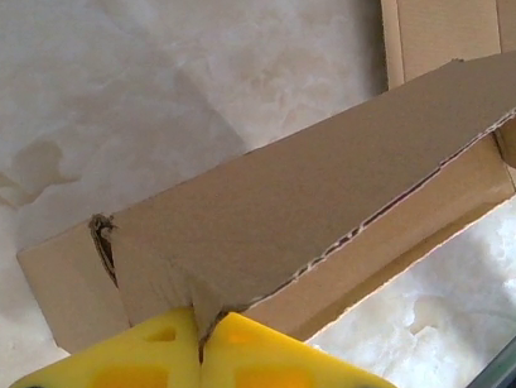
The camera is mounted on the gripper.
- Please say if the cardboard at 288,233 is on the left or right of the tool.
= right
